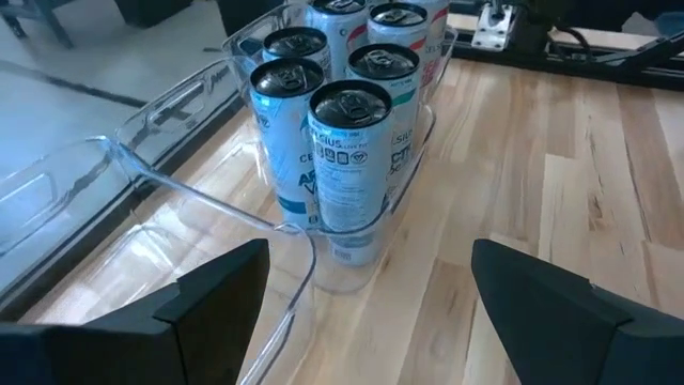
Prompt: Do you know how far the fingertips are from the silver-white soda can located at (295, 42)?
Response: 222 millimeters

